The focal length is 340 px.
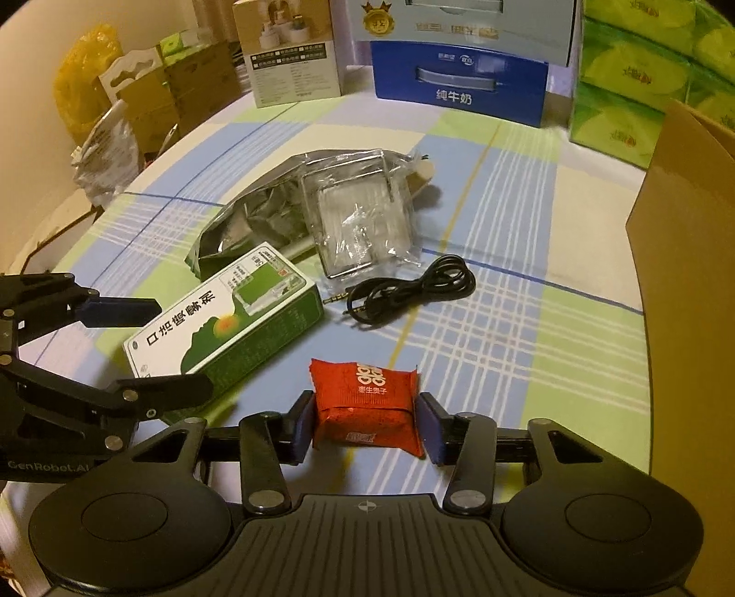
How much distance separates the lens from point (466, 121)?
1.144ft

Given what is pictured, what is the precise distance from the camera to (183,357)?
16.1 centimetres

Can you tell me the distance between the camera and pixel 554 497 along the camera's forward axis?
53mm

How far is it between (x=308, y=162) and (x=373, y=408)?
0.158 m

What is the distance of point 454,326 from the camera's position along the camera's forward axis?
0.196 metres

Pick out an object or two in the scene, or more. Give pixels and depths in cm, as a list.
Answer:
- red candy packet [367, 399]: 14.4 cm

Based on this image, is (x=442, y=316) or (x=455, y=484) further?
(x=442, y=316)

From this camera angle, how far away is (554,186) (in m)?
0.267

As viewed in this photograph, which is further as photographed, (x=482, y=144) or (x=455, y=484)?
(x=482, y=144)

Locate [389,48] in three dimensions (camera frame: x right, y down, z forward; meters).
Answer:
(0.030, -0.342, 0.337)

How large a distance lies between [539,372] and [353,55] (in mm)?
512

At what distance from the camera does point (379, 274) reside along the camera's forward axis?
0.203m

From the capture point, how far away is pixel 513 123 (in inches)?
13.55

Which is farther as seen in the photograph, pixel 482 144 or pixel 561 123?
pixel 561 123

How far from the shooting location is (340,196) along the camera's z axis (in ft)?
0.685

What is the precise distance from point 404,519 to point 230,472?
13.0cm

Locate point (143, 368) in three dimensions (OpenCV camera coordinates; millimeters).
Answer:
(-120, 28, 157)

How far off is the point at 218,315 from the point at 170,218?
193 mm
